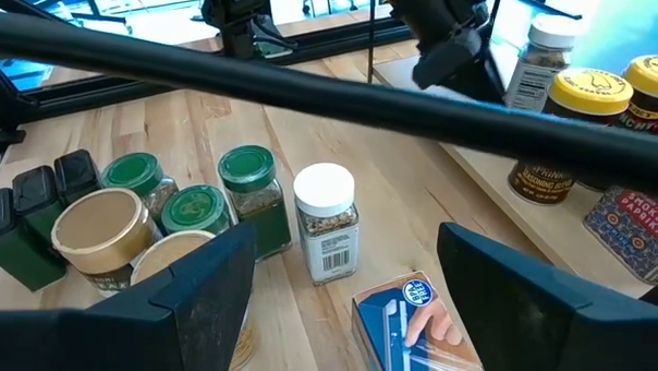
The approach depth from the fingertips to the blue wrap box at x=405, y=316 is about 8.7 cm.
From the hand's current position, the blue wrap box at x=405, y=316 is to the right.
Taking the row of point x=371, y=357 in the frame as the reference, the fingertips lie above it.
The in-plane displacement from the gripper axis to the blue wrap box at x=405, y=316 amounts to 4.8 cm right and 11.0 cm down.
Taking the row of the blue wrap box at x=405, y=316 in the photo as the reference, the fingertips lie above it.
